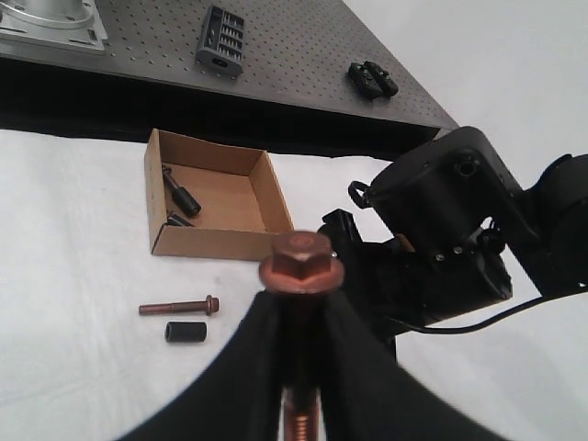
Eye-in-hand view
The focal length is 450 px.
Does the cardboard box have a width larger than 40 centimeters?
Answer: no
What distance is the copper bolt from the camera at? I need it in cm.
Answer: It's 10.0 centimeters away.
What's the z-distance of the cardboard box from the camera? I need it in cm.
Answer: 47.1 centimeters, roughly.
